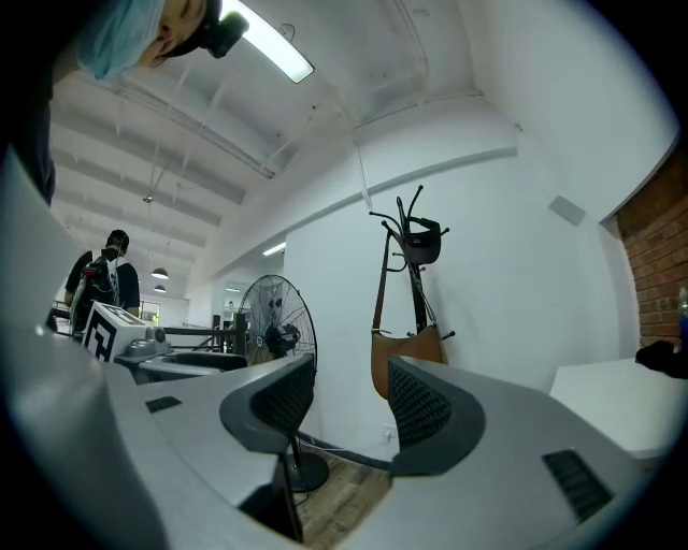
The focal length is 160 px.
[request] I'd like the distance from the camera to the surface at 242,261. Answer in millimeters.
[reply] Depth: 2532 mm.
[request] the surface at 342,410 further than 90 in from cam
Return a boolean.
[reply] False
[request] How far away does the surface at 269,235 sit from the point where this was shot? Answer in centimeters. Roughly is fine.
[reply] Roughly 193 cm.
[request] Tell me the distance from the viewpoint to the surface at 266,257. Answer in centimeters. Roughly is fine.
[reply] Roughly 250 cm.
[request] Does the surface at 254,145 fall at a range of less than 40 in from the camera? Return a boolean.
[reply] False
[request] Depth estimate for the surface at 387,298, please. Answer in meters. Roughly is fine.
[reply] Roughly 1.03 m.
